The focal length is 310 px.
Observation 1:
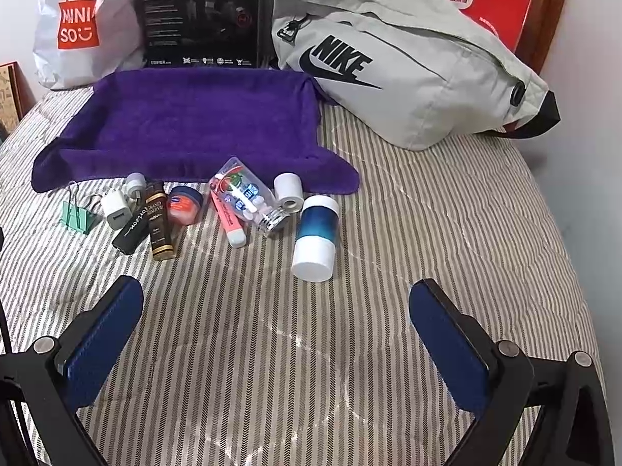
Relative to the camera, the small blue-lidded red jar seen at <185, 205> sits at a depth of 29.9 centimetres.
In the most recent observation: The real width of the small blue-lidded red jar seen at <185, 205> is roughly 3.7 centimetres.
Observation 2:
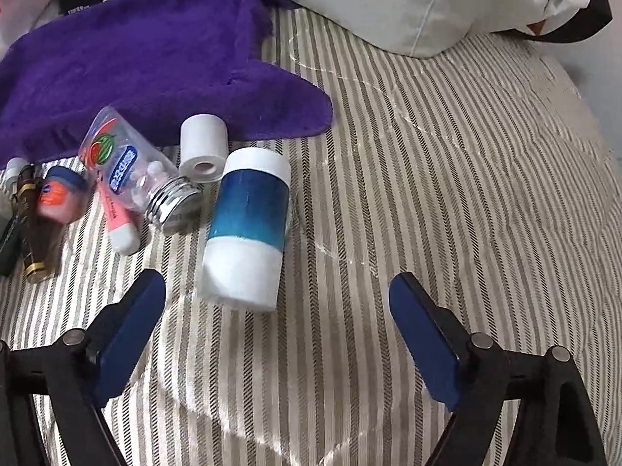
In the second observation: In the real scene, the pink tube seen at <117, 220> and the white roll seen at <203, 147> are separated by 6.6 centimetres, point to point.
